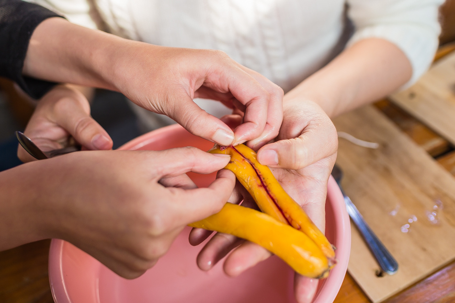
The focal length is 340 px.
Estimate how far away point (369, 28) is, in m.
0.468
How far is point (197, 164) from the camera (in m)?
0.287
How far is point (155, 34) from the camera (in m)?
0.463
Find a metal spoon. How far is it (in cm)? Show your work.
Position in the image: (367, 231)
Opposite edges: (332, 170), (392, 274)
Size in pixels = √((392 - 332)² + (274 - 170)²) = 120 px
Actual size ≈ 12.6 cm
Distance from the camera = focal length × actual size / size in pixels = 340 × 12.6 / 120 = 35.7 cm
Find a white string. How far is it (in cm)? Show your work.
Position in the image: (358, 140)
Opposite edges: (337, 132), (378, 147)
Size in pixels = √((378 - 337)² + (147 - 132)²) = 44 px
Actual size ≈ 5.9 cm
Distance from the camera = focal length × actual size / size in pixels = 340 × 5.9 / 44 = 45.6 cm
